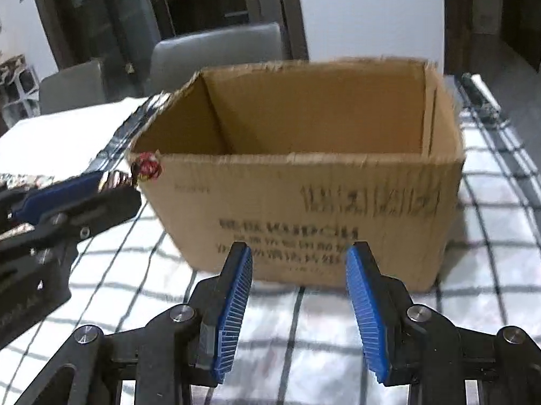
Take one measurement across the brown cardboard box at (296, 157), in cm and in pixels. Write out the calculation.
Physical size ≈ 20.0 cm
Edge pixels: (291, 282), (301, 62)
Size in pixels = √((301 - 291)² + (282 - 62)²) = 220 px
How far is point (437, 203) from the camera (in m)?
0.182
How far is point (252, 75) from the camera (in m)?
0.316
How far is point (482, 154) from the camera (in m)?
0.387
